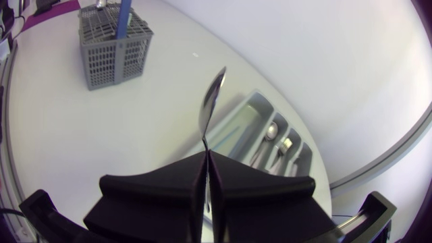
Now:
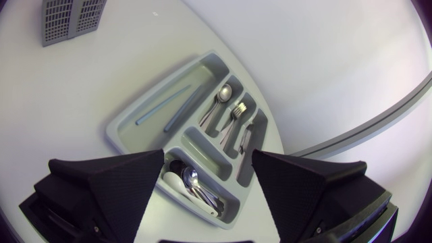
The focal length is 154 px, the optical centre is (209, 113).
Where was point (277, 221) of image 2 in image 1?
on the gripper
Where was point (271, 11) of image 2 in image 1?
[303, 39]
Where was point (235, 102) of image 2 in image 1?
[282, 139]
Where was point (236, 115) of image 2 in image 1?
[283, 151]
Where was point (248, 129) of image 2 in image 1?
[294, 163]
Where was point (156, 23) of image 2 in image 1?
[199, 65]
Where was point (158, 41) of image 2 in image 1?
[204, 84]
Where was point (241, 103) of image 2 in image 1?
[287, 139]
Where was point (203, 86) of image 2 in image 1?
[251, 126]
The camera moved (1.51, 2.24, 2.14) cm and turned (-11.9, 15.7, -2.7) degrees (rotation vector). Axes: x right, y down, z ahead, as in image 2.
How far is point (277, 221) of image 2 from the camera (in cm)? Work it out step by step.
In image 1: it moves with the camera, so can't triangulate
Estimated depth ≈ 6.5 cm
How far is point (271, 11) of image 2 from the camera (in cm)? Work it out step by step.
In image 1: (303, 39)
Lens distortion: too large to triangulate
Estimated depth ≈ 49.6 cm
